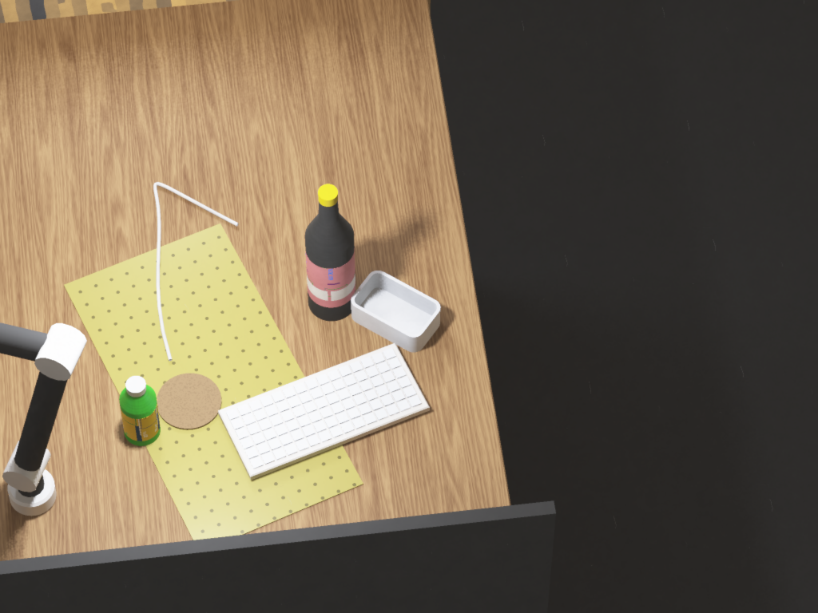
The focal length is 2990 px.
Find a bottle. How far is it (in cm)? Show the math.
Location: (139, 412)
Endpoints: (121, 413), (157, 408)
Size in the image = sqrt((157 - 121)^2 + (413 - 408)^2) = 36 px
Actual size: about 5.4 cm
Depth = focal length * actual size / size in the image = 2990 * 5.4 / 36 = 448.5 cm
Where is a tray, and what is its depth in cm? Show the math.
Location: (395, 311)
Endpoints: (357, 290), (434, 332)
Size in the image = sqrt((434 - 357)^2 + (332 - 290)^2) = 88 px
Actual size: about 14.2 cm
Depth = focal length * actual size / size in the image = 2990 * 14.2 / 88 = 482.5 cm
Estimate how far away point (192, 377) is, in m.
4.672
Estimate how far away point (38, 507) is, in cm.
452.2
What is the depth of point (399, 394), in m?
4.640
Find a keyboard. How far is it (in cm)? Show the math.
Location: (323, 411)
Endpoints: (234, 445), (412, 375)
Size in the image = sqrt((412 - 234)^2 + (445 - 375)^2) = 191 px
Actual size: about 30.1 cm
Depth = focal length * actual size / size in the image = 2990 * 30.1 / 191 = 471.2 cm
